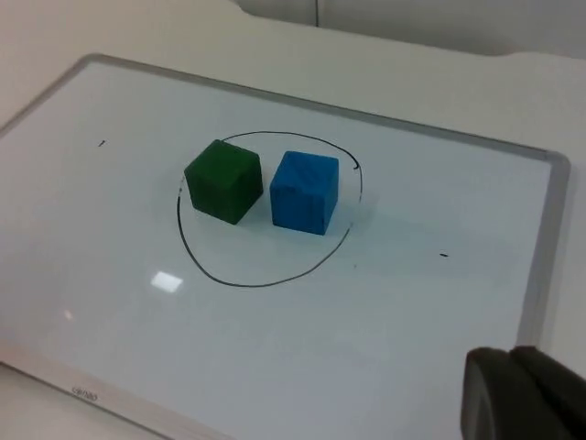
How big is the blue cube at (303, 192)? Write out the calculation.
True span ≈ 6.9 cm
Edges: (297, 230), (310, 154)
Span in the image = √((310 − 297)² + (230 − 154)²) = 77 px
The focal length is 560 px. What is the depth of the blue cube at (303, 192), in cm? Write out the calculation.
Depth = focal length × true span / span in the image = 560 × 6.9 / 77 = 50.2 cm
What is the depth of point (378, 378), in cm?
40.9
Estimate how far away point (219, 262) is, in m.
0.489
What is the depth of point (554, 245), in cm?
48.8
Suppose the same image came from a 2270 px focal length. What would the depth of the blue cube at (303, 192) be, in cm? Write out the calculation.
Depth = focal length × true span / span in the image = 2270 × 6.9 / 77 = 203.4 cm
